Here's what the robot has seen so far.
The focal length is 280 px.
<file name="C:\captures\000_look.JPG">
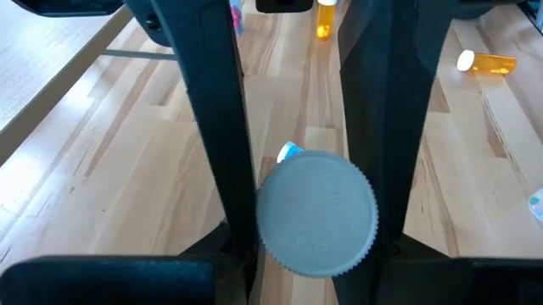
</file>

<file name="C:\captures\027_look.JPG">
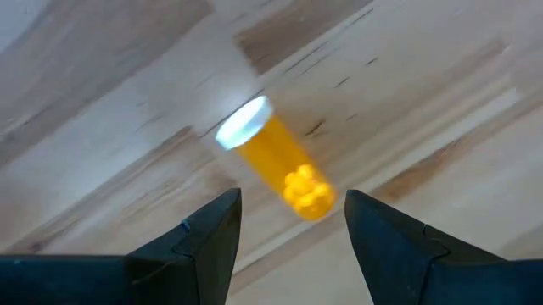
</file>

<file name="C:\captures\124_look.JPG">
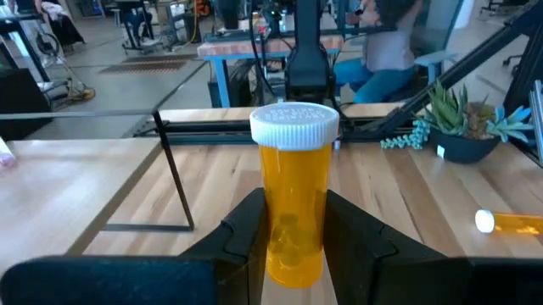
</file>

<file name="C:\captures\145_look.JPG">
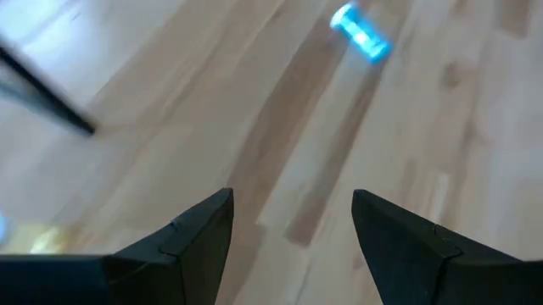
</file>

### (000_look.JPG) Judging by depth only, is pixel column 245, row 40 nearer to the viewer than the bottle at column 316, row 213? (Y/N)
N

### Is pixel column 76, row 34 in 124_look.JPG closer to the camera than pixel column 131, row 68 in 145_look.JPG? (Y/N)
N

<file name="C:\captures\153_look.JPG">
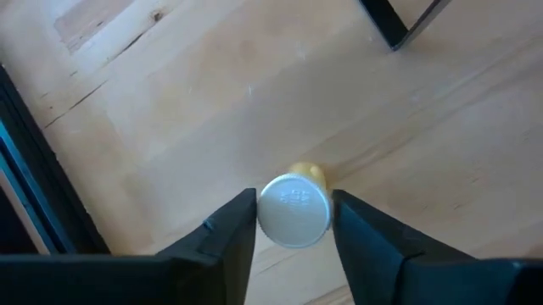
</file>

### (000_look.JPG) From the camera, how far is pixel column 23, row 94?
about 149 mm

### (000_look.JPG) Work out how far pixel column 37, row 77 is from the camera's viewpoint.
about 158 mm

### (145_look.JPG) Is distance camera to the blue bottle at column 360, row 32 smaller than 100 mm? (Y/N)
N

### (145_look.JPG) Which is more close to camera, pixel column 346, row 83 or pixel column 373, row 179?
pixel column 373, row 179

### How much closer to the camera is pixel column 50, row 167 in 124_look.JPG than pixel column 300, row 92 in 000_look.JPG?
96 mm

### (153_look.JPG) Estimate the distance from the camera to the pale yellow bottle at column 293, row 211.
about 96 mm

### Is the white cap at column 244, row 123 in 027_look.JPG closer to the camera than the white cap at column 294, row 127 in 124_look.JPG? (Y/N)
N

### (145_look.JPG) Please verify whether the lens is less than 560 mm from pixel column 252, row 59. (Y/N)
Y

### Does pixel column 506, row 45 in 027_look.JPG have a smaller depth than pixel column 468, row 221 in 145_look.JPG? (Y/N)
Y

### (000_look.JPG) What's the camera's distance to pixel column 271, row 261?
about 236 mm

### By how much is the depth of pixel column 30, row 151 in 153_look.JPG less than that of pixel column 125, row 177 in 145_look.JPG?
38 mm

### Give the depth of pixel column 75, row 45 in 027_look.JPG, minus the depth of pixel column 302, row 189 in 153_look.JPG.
23 mm

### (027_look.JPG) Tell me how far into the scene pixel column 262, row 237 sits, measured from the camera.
about 163 mm

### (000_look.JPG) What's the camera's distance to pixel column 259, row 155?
about 304 mm

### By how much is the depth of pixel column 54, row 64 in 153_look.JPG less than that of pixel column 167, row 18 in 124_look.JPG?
4965 mm

